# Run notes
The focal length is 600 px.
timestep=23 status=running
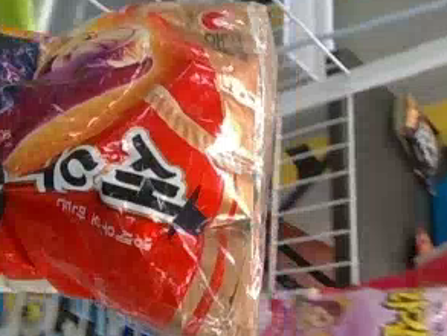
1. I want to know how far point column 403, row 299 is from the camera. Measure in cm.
37.6
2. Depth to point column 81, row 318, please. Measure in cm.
46.3
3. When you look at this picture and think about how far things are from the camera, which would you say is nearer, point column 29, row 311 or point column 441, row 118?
point column 29, row 311
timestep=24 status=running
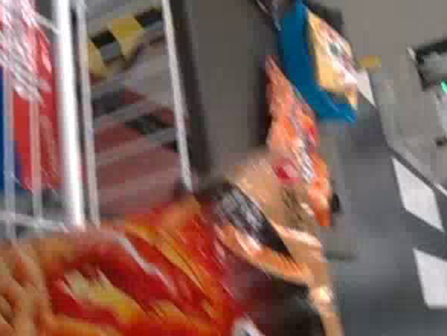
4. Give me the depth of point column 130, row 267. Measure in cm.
29.7
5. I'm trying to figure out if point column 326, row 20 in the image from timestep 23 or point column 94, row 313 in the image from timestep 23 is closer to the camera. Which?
point column 94, row 313 in the image from timestep 23
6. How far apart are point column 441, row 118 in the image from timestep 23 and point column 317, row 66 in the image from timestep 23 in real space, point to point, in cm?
35.8
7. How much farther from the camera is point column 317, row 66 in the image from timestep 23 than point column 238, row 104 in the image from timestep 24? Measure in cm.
53.4
